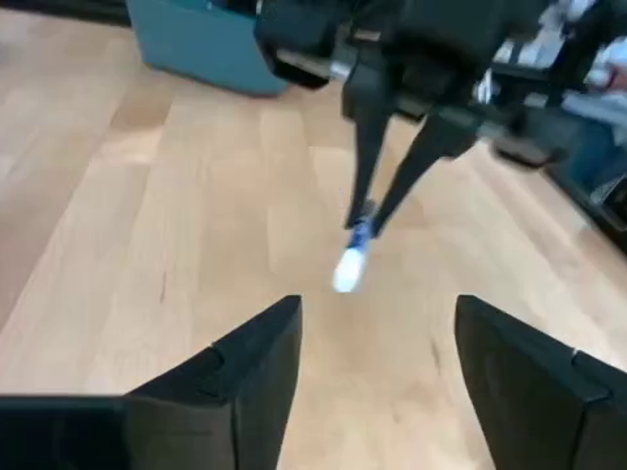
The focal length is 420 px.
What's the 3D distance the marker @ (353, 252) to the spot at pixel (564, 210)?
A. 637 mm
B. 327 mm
B. 327 mm

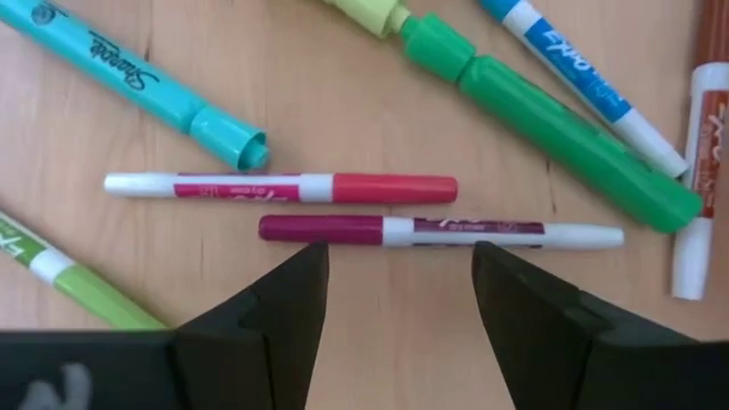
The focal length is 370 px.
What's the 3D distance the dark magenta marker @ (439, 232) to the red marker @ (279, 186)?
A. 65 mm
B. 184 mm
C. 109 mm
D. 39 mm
A. 65 mm

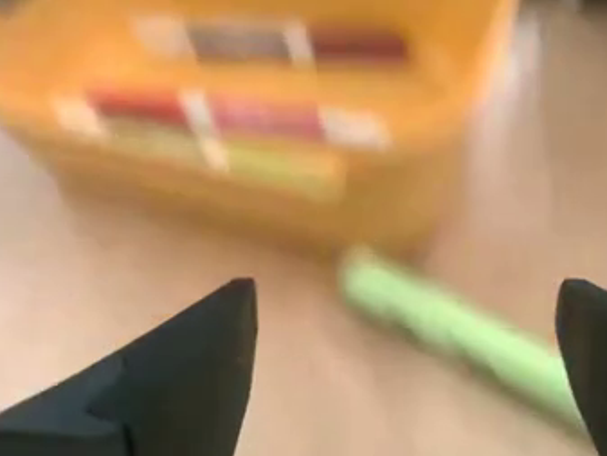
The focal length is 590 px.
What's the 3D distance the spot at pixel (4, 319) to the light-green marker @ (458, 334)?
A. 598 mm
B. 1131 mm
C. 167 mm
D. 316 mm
C. 167 mm

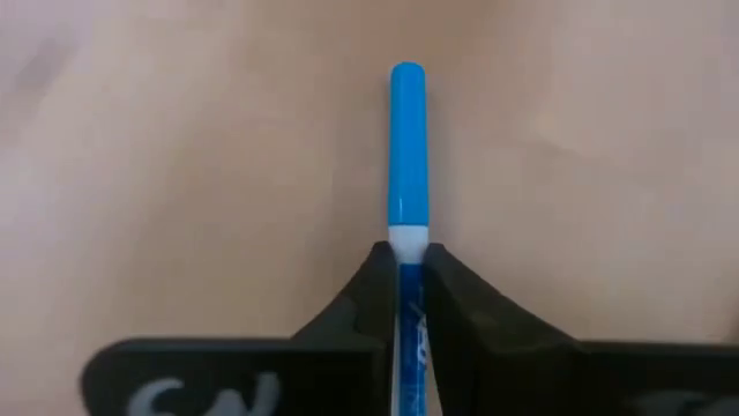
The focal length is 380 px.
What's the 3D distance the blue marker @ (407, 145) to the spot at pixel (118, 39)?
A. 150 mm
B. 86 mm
B. 86 mm

